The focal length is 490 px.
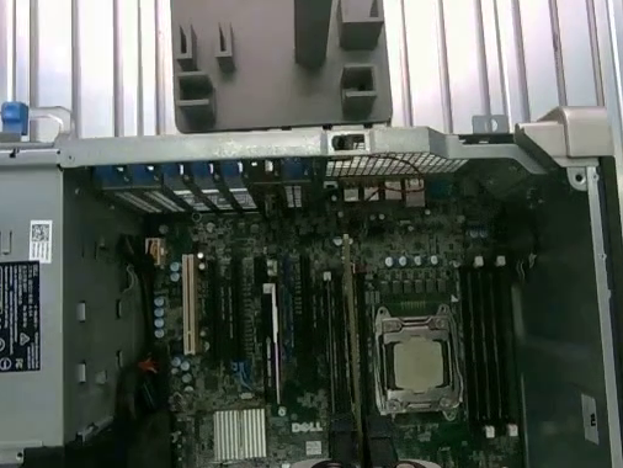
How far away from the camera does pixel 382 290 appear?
0.43m

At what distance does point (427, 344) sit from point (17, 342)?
30.9cm

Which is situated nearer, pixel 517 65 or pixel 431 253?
pixel 431 253

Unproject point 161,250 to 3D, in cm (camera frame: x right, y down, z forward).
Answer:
(-12.7, 1.4, 41.9)

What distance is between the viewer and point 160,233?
442mm

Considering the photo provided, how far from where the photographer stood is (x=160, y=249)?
16.53 inches

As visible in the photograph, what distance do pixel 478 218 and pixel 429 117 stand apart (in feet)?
0.37

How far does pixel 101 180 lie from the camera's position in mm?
334

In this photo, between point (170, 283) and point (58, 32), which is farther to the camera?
point (58, 32)

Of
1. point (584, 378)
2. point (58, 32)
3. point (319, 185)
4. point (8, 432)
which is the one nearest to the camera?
point (8, 432)

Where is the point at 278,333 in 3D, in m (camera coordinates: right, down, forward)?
(-0.028, 0.087, 0.427)

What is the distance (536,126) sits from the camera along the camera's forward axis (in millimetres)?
307

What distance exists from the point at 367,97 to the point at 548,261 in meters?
0.21

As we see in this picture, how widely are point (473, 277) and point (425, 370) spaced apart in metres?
0.09

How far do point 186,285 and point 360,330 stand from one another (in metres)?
0.16

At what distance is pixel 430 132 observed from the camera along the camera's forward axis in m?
0.30

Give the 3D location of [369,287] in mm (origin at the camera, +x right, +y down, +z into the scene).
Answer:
(53, 48, 437)

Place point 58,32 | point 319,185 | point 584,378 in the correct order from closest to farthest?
1. point 584,378
2. point 319,185
3. point 58,32

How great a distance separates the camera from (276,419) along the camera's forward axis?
0.42 meters

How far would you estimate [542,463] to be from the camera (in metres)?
0.39

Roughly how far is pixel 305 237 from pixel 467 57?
9.68 inches

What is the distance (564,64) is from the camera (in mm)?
487

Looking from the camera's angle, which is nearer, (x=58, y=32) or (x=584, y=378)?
(x=584, y=378)
